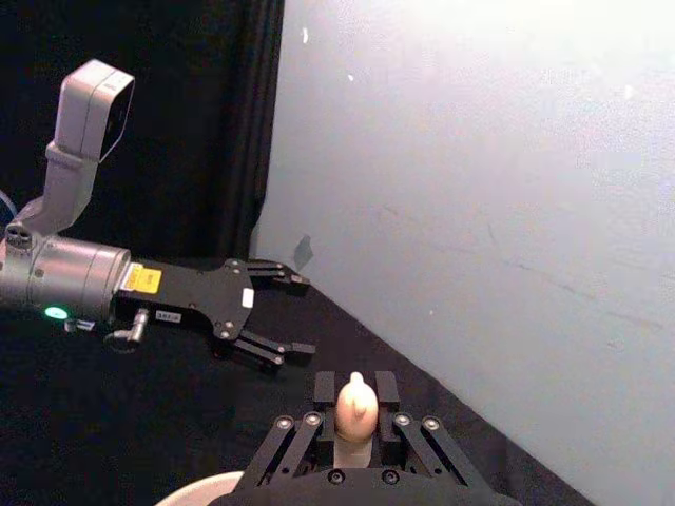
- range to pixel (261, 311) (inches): 24.6
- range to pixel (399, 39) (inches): 23.3
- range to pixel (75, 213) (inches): 10.1
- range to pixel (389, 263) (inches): 23.9
